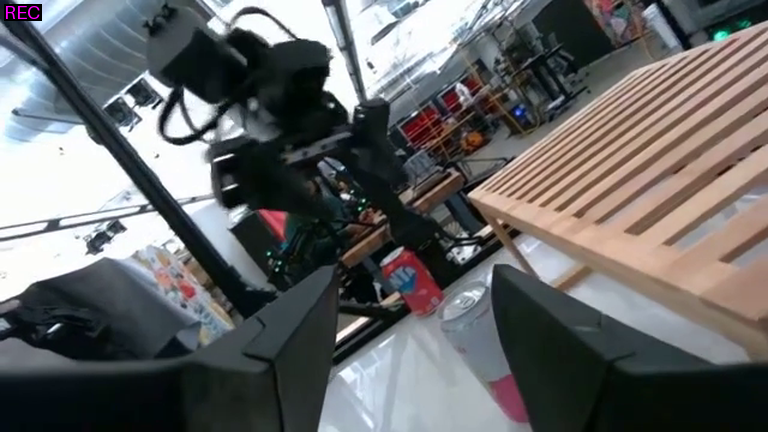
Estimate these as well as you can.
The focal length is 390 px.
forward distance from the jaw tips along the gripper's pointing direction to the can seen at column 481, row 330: 175 millimeters
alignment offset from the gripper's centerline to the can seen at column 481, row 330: 72 millimeters to the right and 149 millimeters down
